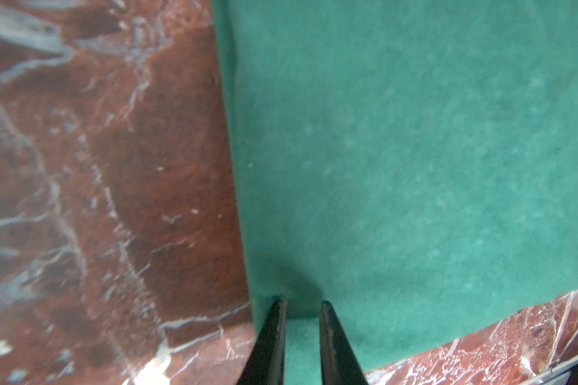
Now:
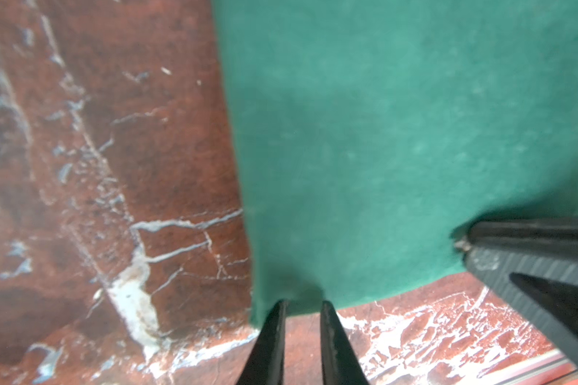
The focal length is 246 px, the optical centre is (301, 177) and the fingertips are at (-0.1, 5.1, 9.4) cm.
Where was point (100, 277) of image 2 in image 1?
[128, 370]
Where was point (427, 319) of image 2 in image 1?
[407, 370]
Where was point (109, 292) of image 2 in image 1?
[135, 380]
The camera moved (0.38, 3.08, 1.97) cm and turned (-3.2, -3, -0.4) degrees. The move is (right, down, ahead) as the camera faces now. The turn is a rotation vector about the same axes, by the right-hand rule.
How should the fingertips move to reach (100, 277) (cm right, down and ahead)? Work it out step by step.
Match in image 1: (128, 370)
Lens distortion: small, but non-square pixels can throw off triangulation
Depth ≈ 7.5 cm
Right of the camera ≈ -6.2 cm
Down from the camera ≈ 2.9 cm
From the fingertips = (right, down, depth) - fingertips = (-6.2, 2.9, 7.5) - (-0.1, 5.1, 9.4) = (-6.1, -2.2, -1.9) cm
Between the fingers? no
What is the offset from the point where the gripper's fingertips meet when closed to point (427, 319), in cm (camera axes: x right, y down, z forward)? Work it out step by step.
Match in image 1: (407, 370)
Lens distortion: small, but non-square pixels can throw off triangulation
Depth ≈ 13.2 cm
Right of the camera ≈ 6.8 cm
Down from the camera ≈ 7.2 cm
From the fingertips = (right, down, depth) - fingertips = (6.8, 7.2, 13.2) - (-0.1, 5.1, 9.4) = (6.9, 2.1, 3.8) cm
Between the fingers? no
